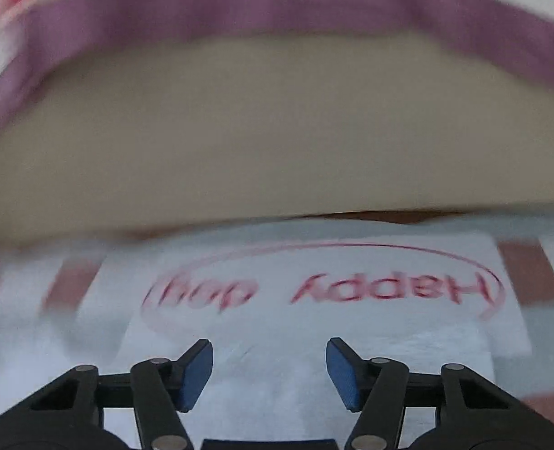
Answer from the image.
Query: Tell me the distance from the viewpoint to point 321,177. (in centimeters) Answer in JSON.
Result: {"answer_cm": 26}
Query: Depth estimate for point 20,231, please. (in centimeters) Answer in JSON.
Result: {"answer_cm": 36}
Query: Tell me if point 490,34 is farther away than point 133,266. Answer in JSON.
Result: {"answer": false}
Query: When you look at this picture and think about how far things are from the camera, which would you say is nearer, point 464,414 or point 283,153? Answer in JSON.
Result: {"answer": "point 464,414"}
Query: Please tell me the depth of point 82,95 as seen from the camera. (in centimeters) Answer in JSON.
Result: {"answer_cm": 23}
Query: Estimate the distance that separates point 490,34 and point 82,95. (in centimeters) Answer in JSON.
Result: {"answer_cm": 30}
